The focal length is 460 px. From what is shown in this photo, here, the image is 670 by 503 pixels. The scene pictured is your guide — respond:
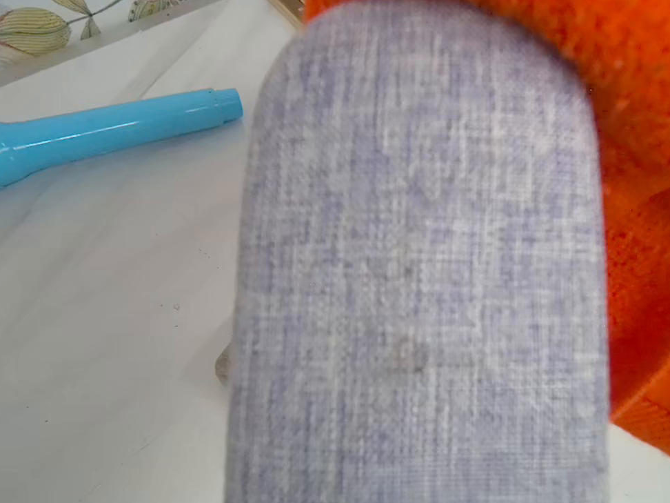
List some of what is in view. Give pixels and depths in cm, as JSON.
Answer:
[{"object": "case", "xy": [415, 361], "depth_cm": 6.4}]

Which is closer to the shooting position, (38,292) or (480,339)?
(480,339)

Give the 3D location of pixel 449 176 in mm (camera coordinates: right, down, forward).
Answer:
(17, -10, 66)

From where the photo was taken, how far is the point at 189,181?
1.453 ft

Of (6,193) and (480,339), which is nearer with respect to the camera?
(480,339)

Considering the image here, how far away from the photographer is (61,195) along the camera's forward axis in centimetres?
43.0

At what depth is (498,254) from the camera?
0.212 feet

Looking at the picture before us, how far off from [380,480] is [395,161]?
4.2 centimetres

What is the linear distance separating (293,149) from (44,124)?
415 millimetres

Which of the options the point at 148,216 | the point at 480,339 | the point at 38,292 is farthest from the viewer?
the point at 148,216

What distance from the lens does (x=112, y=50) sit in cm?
52.6

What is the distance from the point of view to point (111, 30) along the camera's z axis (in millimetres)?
569

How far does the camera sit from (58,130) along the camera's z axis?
1.377 ft

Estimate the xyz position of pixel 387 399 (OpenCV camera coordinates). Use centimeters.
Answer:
(0.8, 2.0, 6.4)

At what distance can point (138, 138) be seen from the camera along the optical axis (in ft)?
1.451

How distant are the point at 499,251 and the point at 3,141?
440mm

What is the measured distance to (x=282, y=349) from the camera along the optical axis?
6.9 centimetres

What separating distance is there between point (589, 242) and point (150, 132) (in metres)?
0.433
